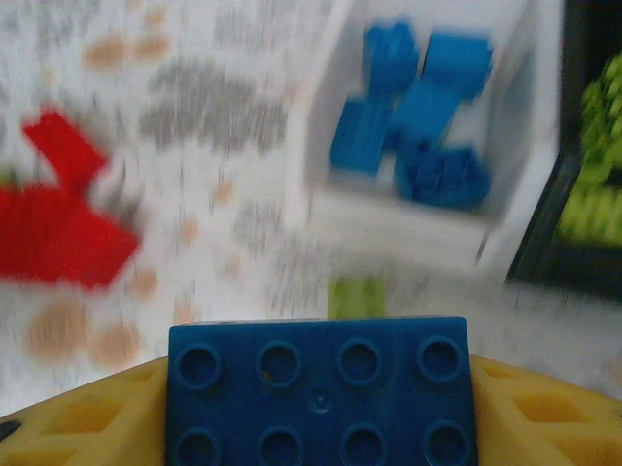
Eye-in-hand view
> Does the dark blue brick located at (321, 393) lie beyond 100 mm of the camera?
nope
> Could you work out the distance between the spot at pixel (117, 291) and the dark blue brick located at (321, 393)? Answer in a sentence.
The vector from the spot at pixel (117, 291) to the dark blue brick located at (321, 393) has a length of 205 mm.
> I want to know how far the spot at pixel (117, 291) is from the camera. Answer in a sentence.
The depth at the spot at pixel (117, 291) is 238 mm.
